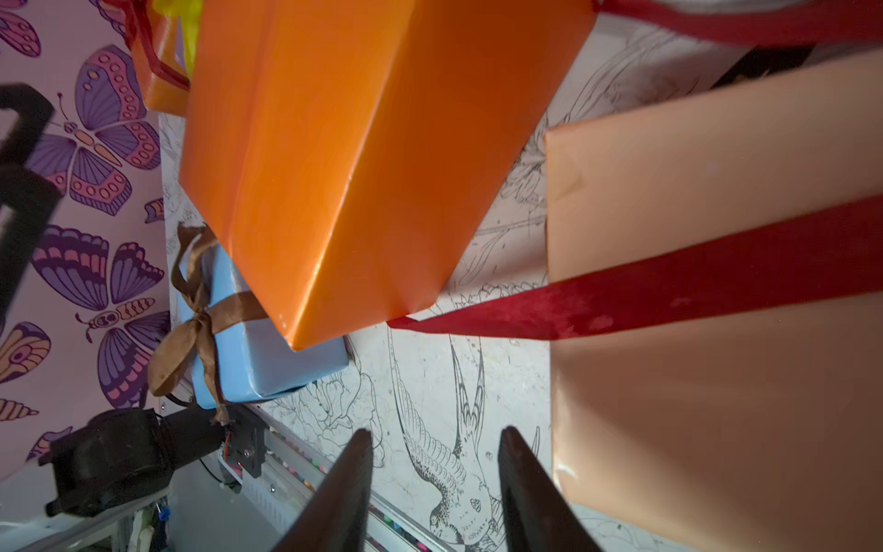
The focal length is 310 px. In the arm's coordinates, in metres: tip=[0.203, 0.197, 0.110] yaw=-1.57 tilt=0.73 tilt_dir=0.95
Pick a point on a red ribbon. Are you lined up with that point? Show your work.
Red ribbon: at (722, 269)
Spot straight below the gripper: (539, 355)
Offset right in the picture ≈ 0.067 m
Offset up in the picture ≈ 0.051 m
Picture right, in the arm's axes = (cos(yaw), sin(yaw)) = (cos(-1.57), sin(-1.57)) = (0.001, -1.000)
Picture up, in the arm's axes = (-sin(yaw), cos(yaw)) = (1.000, 0.001)
Move = offset right · picture right + offset up · picture up = 0.067 · (0.001, -1.000) + 0.051 · (1.000, 0.001) = (0.051, -0.067) m
New position = tip + move = (0.203, 0.197) + (0.051, -0.067) = (0.254, 0.130) m
Length of the move = √(0.051² + (-0.067)²) = 0.084 m
Lined up (within 0.02 m)? 0.084 ≥ 0.02, so no
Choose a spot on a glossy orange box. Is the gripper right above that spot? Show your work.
Glossy orange box: at (366, 112)
Spot straight below the gripper: (539, 355)
Offset right in the picture ≈ -0.021 m
Offset up in the picture ≈ 0.095 m
Picture right, in the arm's axes = (cos(yaw), sin(yaw)) = (cos(-1.57), sin(-1.57)) = (0.001, -1.000)
Picture up, in the arm's axes = (-sin(yaw), cos(yaw)) = (1.000, 0.001)
Move = offset right · picture right + offset up · picture up = -0.021 · (0.001, -1.000) + 0.095 · (1.000, 0.001) = (0.095, 0.021) m
New position = tip + move = (0.203, 0.197) + (0.095, 0.021) = (0.298, 0.218) m
Length of the move = √(0.095² + 0.021²) = 0.097 m
Lined up (within 0.02 m)? 0.097 ≥ 0.02, so no
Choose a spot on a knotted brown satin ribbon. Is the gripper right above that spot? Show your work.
Knotted brown satin ribbon: at (237, 309)
Spot straight below the gripper: (539, 355)
Offset right in the picture ≈ -0.190 m
Offset up in the picture ≈ 0.015 m
Picture right, in the arm's axes = (cos(yaw), sin(yaw)) = (cos(-1.57), sin(-1.57)) = (0.001, -1.000)
Picture up, in the arm's axes = (-sin(yaw), cos(yaw)) = (1.000, 0.001)
Move = offset right · picture right + offset up · picture up = -0.190 · (0.001, -1.000) + 0.015 · (1.000, 0.001) = (0.015, 0.190) m
New position = tip + move = (0.203, 0.197) + (0.015, 0.190) = (0.218, 0.387) m
Length of the move = √(0.015² + 0.190²) = 0.191 m
Lined up (within 0.02 m)? 0.191 ≥ 0.02, so no
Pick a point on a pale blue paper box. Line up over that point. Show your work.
Pale blue paper box: at (262, 369)
Spot straight below the gripper: (539, 355)
Offset right in the picture ≈ -0.173 m
Offset up in the picture ≈ -0.024 m
Picture right, in the arm's axes = (cos(yaw), sin(yaw)) = (cos(-1.57), sin(-1.57)) = (0.001, -1.000)
Picture up, in the arm's axes = (-sin(yaw), cos(yaw)) = (1.000, 0.001)
Move = offset right · picture right + offset up · picture up = -0.173 · (0.001, -1.000) + (-0.024) · (1.000, 0.001) = (-0.024, 0.173) m
New position = tip + move = (0.203, 0.197) + (-0.024, 0.173) = (0.179, 0.370) m
Length of the move = √((-0.024)² + 0.173²) = 0.175 m
Lined up already (within 0.02 m)? 0.175 ≥ 0.02, so no
